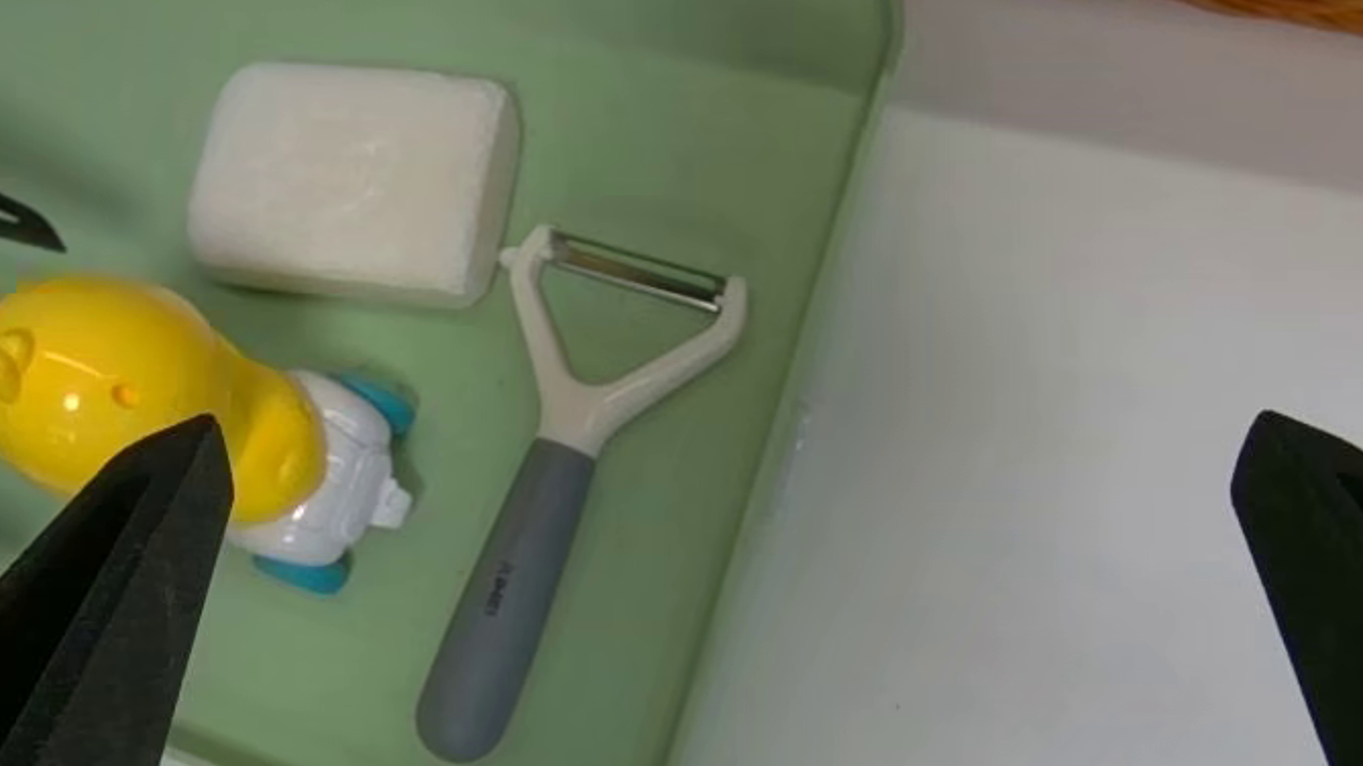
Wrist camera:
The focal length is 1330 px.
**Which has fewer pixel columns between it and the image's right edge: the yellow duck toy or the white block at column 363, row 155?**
The white block.

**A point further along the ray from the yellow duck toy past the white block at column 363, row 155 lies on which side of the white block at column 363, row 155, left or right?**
Right.

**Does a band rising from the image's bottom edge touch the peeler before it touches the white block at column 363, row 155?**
Yes.

